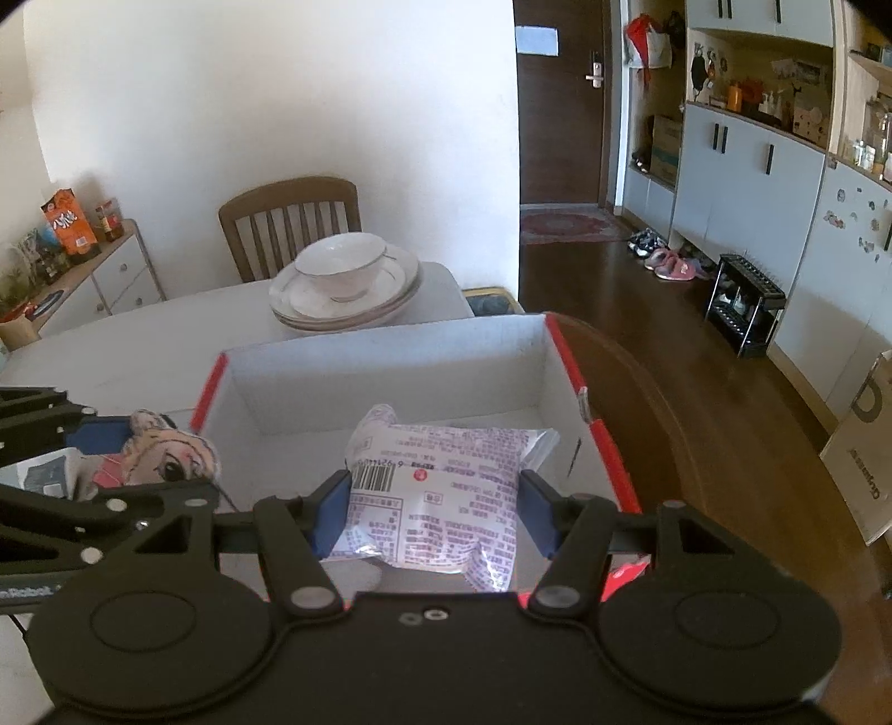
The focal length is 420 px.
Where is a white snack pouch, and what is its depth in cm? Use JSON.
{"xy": [435, 492], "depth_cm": 13.1}
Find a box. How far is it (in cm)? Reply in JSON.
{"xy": [280, 409], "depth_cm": 36.6}
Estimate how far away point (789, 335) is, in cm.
130.1
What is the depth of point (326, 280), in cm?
46.1
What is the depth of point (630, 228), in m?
2.497
